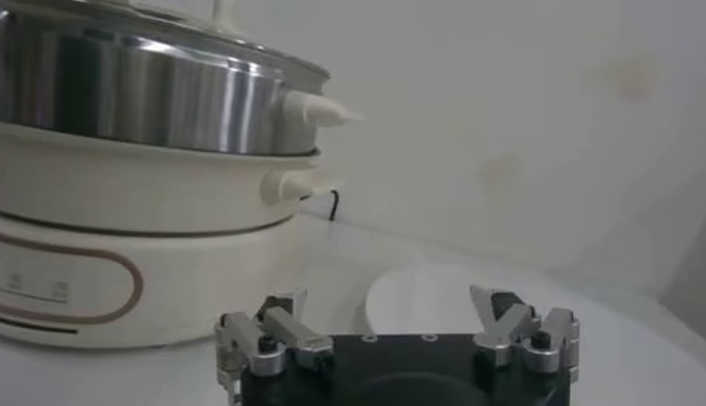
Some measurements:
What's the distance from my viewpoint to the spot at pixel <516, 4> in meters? 0.620
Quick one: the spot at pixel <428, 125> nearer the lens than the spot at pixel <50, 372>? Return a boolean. false
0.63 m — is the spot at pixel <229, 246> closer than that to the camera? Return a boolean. true
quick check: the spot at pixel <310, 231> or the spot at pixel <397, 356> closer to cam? spot at pixel <397, 356>
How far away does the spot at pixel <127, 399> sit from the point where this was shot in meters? 0.257
